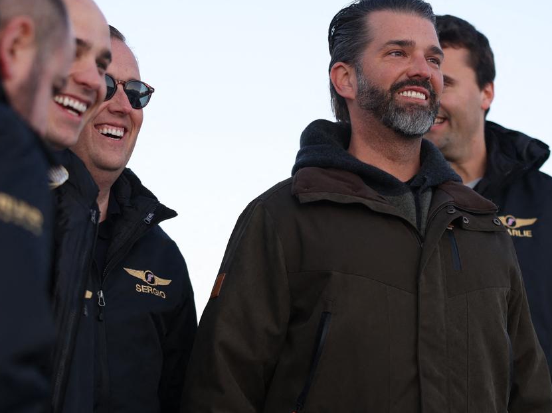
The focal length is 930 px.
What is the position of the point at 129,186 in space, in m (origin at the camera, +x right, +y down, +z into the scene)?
(-0.77, -0.10, 4.90)

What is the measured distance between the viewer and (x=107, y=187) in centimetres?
476

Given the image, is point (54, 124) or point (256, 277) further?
point (256, 277)

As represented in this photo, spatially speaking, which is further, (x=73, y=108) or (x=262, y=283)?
(x=262, y=283)

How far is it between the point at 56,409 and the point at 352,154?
2525 millimetres

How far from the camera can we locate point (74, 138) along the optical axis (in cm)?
330

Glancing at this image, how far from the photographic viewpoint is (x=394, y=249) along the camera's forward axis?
167 inches

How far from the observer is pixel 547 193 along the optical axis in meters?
5.79

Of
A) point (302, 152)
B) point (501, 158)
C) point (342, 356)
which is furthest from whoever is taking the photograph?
point (501, 158)

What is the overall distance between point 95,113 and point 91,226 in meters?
0.61

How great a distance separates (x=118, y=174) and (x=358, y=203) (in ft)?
4.20

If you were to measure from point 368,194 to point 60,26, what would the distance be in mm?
2323

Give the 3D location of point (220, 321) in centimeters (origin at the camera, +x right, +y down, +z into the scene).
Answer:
(-25, 53, 423)

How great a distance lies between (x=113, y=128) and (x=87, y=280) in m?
1.88

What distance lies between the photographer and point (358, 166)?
4551 millimetres

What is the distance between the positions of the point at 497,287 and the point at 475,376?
476 millimetres

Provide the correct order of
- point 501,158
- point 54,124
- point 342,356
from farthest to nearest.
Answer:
1. point 501,158
2. point 342,356
3. point 54,124

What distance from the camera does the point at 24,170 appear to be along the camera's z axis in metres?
1.97

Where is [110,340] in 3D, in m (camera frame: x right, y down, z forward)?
(-0.75, 0.61, 4.23)

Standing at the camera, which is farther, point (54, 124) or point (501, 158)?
point (501, 158)

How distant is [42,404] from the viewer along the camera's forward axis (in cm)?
207

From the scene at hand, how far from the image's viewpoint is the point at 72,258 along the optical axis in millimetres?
2898

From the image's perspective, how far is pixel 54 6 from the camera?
2.27 meters
